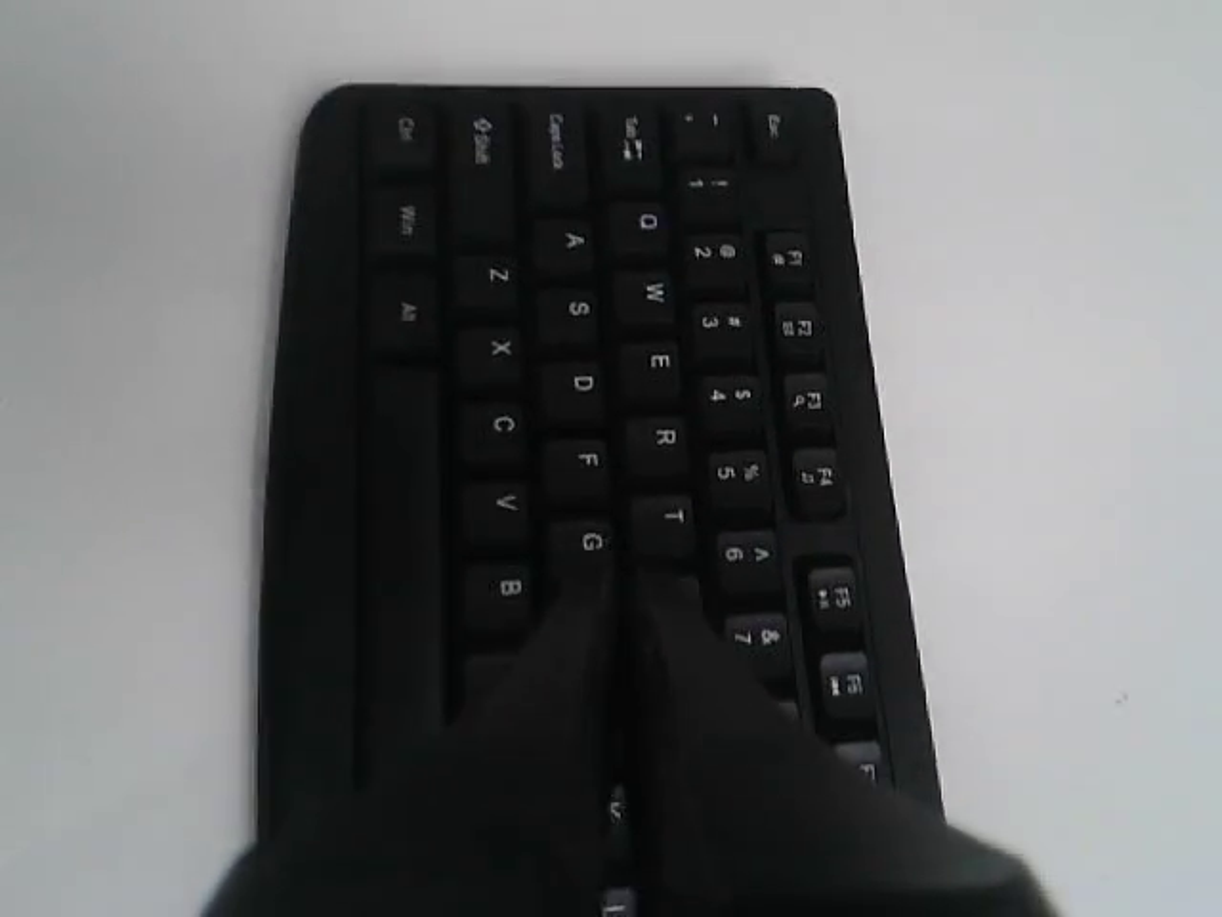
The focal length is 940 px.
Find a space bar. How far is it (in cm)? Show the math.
Pixel: (401, 635)
Opposite edges: (400, 369), (400, 753)
Size in pixels = 753 - 369 = 384 px
Real size ≈ 8.3 cm
Depth = focal length · real size / size in pixels = 940 · 8.3 / 384 = 20.3 cm
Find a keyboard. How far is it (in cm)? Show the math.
Pixel: (575, 316)
Opposite edges: (269, 462), (881, 436)
Size in pixels = √((881 - 269)² + (462 - 436)²) = 613 px
Real size ≈ 14.4 cm
Depth = focal length · real size / size in pixels = 940 · 14.4 / 613 = 22.1 cm
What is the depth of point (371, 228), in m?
0.23
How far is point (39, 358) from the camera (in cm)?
22.4
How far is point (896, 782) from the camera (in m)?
0.21
